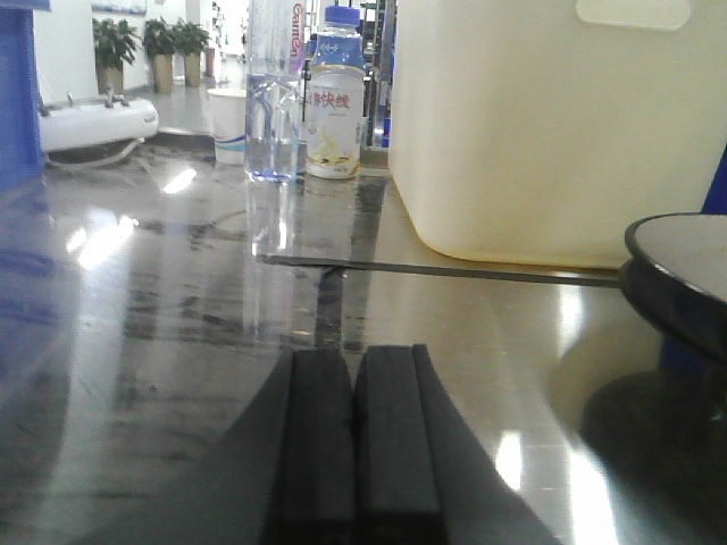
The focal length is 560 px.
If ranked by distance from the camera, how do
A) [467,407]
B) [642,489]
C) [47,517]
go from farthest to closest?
[467,407], [642,489], [47,517]

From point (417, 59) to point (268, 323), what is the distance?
0.902ft

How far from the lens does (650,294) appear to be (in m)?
0.261

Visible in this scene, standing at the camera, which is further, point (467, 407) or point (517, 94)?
point (517, 94)

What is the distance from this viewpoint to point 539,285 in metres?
0.419

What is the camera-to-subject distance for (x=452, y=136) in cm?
41.1

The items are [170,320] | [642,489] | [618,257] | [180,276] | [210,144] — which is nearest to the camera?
[642,489]

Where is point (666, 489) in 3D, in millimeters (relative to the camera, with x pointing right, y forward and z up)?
(126, 226, -98)

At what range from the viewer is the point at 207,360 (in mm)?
284

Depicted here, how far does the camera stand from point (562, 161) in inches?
16.11

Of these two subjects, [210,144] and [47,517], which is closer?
[47,517]

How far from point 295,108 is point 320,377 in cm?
54.4

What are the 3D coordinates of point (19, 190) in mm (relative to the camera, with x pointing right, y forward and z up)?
(-304, 516, 52)

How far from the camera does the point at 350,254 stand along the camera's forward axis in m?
0.446

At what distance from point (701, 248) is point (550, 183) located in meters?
0.122

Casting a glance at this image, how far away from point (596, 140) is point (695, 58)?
80 mm

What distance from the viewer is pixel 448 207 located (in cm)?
43.2

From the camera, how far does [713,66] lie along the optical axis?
383 millimetres

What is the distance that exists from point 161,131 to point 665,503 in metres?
0.699

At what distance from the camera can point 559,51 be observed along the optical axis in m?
0.380

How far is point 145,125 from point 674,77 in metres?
0.526

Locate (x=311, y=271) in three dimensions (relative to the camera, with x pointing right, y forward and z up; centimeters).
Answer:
(-2.9, 40.6, -1.8)

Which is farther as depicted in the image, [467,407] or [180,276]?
[180,276]
